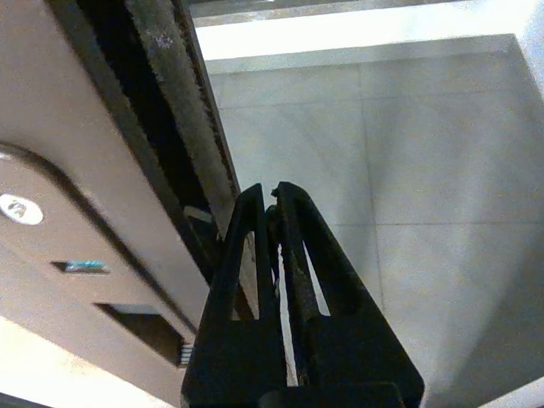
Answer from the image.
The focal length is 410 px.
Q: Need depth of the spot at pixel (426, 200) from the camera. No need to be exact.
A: Approximately 51 in.
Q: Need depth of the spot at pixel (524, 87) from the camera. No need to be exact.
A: Approximately 58 in.
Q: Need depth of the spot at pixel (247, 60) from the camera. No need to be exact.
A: Approximately 68 in.
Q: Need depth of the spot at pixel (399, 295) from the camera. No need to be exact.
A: Approximately 46 in.
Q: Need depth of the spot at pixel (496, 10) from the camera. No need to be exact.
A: Approximately 61 in.
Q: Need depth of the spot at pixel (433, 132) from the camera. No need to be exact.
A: Approximately 56 in.
